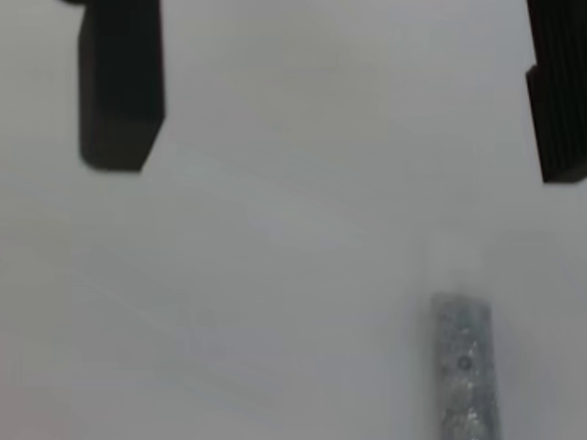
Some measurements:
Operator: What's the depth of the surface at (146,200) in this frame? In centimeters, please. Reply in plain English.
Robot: From where the picture was taken, the surface at (146,200) is about 24.5 centimeters away.
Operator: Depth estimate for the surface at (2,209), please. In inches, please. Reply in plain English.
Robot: The depth of the surface at (2,209) is 9.4 inches.
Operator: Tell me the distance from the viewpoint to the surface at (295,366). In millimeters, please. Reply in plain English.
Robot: The distance between the lens and the surface at (295,366) is 234 millimeters.
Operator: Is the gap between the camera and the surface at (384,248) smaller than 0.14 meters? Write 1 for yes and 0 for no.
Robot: 0
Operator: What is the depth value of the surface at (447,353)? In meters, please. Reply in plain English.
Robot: Seen from the camera, the surface at (447,353) lies at a depth of 0.233 meters.
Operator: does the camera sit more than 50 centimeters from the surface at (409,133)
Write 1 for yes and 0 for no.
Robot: 0
